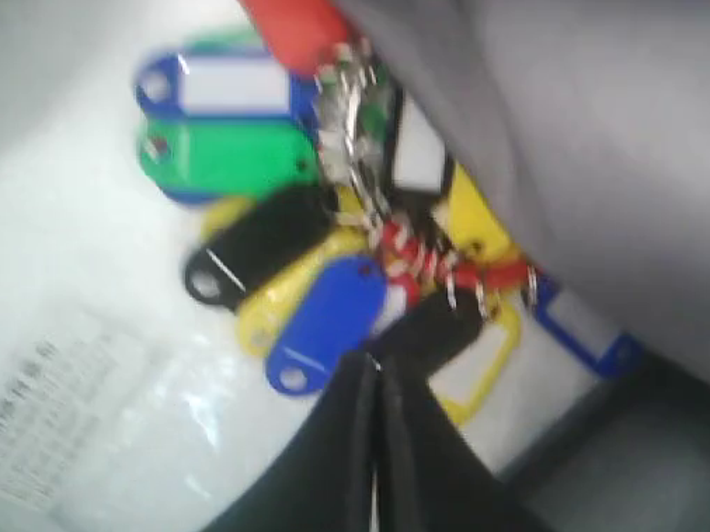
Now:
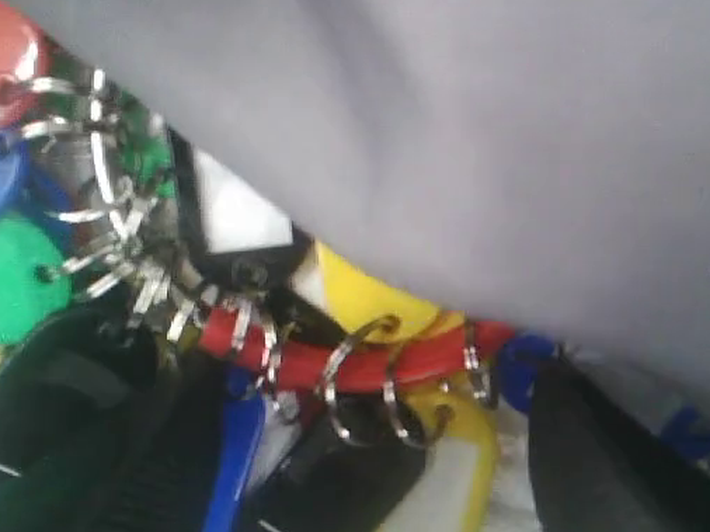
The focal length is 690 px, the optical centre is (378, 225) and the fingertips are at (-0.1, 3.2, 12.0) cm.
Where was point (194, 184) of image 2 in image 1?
[395, 142]
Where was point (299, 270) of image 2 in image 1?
[436, 205]
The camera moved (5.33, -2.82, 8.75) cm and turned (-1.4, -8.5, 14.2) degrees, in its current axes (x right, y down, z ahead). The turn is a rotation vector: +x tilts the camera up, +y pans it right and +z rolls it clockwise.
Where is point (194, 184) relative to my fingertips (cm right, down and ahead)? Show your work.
Match in image 1: (395, 142)
Lens distortion: small
With the camera's turn undone = (395, 142) rotated by (1.4, 8.5, -14.2) degrees = (474, 109)
Disparity in x = 474 - 194 = 280 px
Pixels from centre = 474 - 378 = 96 px
Depth = (focal length * move right - pixels from centre * move ahead) / disparity = (690 * 5.33 - 96 * 8.75) / 280 = (3677.7 - 840) / 280 = 2837.7 / 280 = 10.1 cm
Right of the camera = (x - centre x) * depth / focal length = (194 - 378) * 10.1 / 690 = -2.7 cm
Down from the camera = (y - centre y) * depth / focal length = (184 - 225) * 10.1 / 690 = -0.6 cm
Offset = (right, down, depth) - fingertips = (-2.7, -0.6, 10.1) - (-0.1, 3.2, 12.0) = (-2.6, -3.8, -1.9) cm
Between the fingers? no
